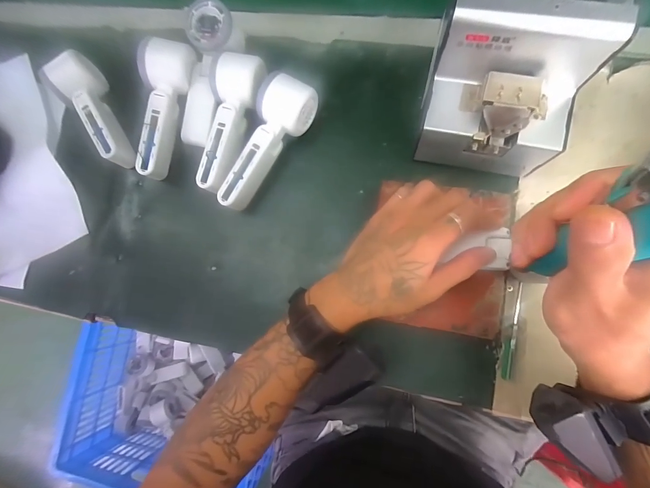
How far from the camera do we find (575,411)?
8.22 inches

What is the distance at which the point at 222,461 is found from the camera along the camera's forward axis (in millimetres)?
277

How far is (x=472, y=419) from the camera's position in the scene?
453 millimetres

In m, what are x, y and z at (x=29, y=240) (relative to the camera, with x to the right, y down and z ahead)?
(-0.419, -0.004, 0.446)

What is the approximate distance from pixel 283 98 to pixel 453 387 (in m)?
0.365

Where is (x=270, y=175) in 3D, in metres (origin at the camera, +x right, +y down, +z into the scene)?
(-0.067, -0.083, 0.384)

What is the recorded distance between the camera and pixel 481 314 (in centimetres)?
30.4

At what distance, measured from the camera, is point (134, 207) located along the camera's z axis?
0.400 m

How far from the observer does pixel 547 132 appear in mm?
278

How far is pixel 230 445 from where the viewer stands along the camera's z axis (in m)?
0.278

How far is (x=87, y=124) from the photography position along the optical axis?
37.9 centimetres

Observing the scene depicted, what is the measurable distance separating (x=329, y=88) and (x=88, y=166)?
32.4 centimetres

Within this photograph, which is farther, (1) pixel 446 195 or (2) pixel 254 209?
(2) pixel 254 209

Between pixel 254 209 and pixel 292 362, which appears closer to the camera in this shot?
pixel 292 362

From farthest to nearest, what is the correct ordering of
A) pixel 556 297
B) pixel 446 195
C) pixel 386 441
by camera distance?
pixel 386 441 → pixel 446 195 → pixel 556 297

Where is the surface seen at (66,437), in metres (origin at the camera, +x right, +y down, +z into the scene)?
(-0.580, 0.434, 0.707)

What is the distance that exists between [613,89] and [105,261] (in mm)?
631

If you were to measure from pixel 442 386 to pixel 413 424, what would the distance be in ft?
0.454

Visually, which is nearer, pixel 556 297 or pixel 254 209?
pixel 556 297

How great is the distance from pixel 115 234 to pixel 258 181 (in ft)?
0.664

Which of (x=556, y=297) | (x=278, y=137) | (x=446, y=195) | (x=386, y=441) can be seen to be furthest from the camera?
(x=386, y=441)

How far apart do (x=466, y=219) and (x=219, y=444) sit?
0.938 feet

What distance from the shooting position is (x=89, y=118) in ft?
1.246
